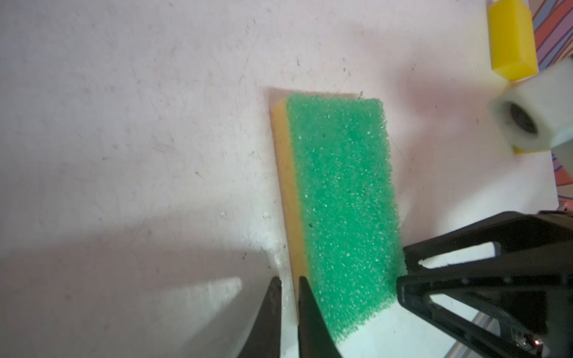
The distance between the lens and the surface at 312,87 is 12.1 cm.
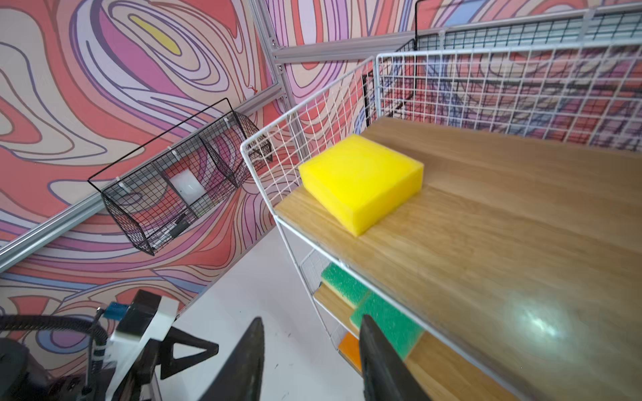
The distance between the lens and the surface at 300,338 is 53.5 cm.
